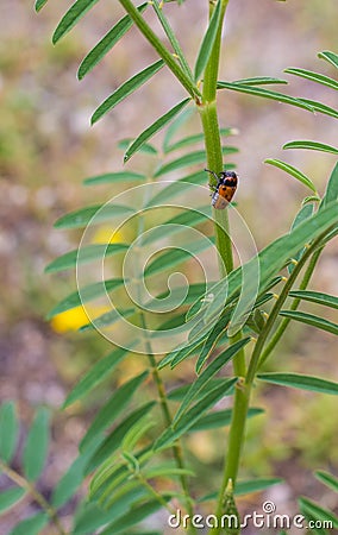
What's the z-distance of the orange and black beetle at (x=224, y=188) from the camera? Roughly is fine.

The depth is 25 centimetres.

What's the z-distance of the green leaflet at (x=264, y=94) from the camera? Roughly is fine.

The depth is 24 centimetres.

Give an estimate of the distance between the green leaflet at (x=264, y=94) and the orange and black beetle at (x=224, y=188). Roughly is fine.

Somewhere around 2 centimetres.

